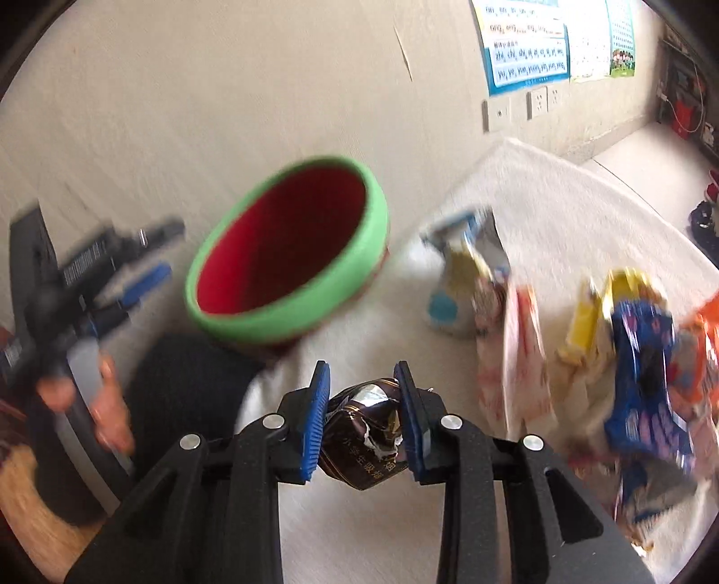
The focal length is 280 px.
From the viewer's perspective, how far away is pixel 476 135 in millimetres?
508

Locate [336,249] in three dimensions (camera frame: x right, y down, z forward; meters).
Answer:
(-0.037, -0.084, 0.428)

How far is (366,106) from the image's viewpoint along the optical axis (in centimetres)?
38.3

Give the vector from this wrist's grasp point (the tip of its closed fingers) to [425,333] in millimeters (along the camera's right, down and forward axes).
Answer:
(46, -14, 66)

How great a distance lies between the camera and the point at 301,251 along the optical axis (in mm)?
426

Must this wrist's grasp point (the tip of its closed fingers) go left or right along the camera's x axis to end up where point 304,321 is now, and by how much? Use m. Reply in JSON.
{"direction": "left", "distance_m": 0.043}

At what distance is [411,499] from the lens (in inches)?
5.69

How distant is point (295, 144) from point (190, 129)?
0.175 meters

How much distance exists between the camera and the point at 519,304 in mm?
144

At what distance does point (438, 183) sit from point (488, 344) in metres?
0.538

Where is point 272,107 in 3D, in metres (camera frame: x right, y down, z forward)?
(-0.132, -0.295, 0.324)

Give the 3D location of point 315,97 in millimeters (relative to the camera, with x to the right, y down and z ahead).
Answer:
(-69, -320, 340)

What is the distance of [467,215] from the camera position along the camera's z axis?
167mm

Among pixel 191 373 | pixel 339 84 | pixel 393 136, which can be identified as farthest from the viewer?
pixel 393 136

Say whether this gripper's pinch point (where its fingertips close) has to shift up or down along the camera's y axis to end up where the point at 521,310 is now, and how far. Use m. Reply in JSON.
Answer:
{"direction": "up", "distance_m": 0.032}

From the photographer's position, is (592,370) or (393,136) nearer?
(592,370)

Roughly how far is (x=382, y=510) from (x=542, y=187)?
1.042 feet

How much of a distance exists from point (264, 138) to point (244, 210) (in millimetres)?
132

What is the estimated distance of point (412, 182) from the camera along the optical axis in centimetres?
55.0

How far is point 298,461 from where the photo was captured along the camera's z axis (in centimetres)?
6.6

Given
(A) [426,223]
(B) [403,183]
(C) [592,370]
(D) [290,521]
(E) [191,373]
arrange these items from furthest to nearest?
(B) [403,183], (A) [426,223], (E) [191,373], (D) [290,521], (C) [592,370]

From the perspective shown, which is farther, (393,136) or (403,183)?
(403,183)

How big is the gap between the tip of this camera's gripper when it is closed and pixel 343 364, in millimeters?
73

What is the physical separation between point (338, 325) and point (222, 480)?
0.532 ft

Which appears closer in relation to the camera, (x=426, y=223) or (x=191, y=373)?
(x=191, y=373)

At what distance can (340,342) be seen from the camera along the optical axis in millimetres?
209

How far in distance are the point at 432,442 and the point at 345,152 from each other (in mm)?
480
